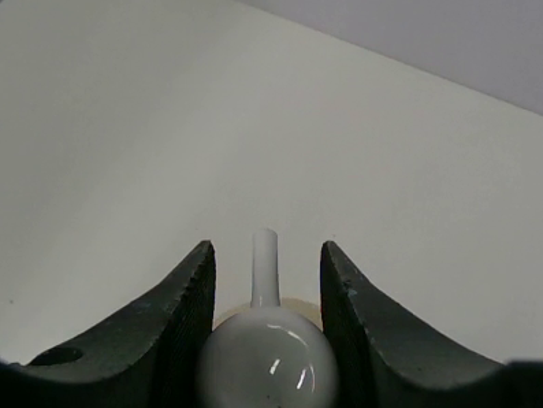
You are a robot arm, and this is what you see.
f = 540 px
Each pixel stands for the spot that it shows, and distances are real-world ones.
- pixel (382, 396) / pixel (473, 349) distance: 35.7cm.
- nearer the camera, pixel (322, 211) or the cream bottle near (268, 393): The cream bottle near (268, 393).
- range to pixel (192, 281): 11.3cm.
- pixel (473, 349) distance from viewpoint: 39.1cm.
